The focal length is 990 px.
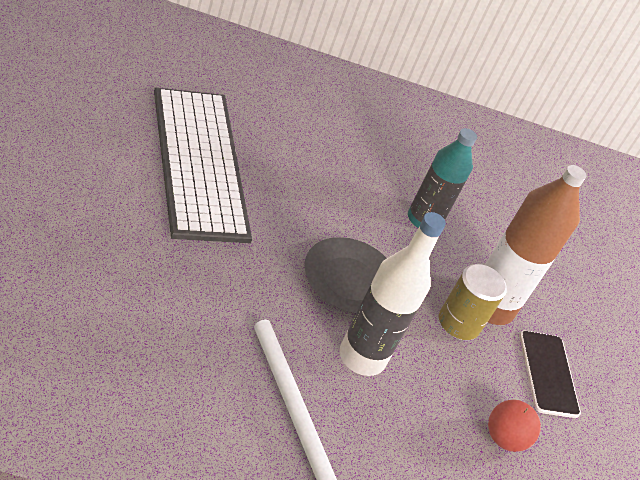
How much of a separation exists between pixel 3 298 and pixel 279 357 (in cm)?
39.7

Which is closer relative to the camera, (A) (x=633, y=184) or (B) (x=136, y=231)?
(B) (x=136, y=231)

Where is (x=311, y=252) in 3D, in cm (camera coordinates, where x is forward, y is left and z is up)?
(160.4, 1.4, -2.0)

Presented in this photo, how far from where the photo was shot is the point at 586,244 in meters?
1.846

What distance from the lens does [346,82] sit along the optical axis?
1978mm

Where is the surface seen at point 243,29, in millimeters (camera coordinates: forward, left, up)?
(2000, 155, 426)

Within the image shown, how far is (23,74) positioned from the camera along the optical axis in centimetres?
171.7

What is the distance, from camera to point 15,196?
59.90 inches

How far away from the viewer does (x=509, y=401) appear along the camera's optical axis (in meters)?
1.447

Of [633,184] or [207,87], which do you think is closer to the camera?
[207,87]

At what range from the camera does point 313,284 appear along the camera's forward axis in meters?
1.557

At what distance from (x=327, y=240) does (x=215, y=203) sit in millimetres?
194

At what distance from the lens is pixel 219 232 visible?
157.5 cm

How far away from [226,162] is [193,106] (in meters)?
0.149

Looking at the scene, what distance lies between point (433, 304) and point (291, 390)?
1.121 feet

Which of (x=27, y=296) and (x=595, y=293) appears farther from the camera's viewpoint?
(x=595, y=293)

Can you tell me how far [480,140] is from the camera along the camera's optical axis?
6.479 ft

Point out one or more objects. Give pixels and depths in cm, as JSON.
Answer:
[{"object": "phone", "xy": [549, 374], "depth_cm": 158.0}]
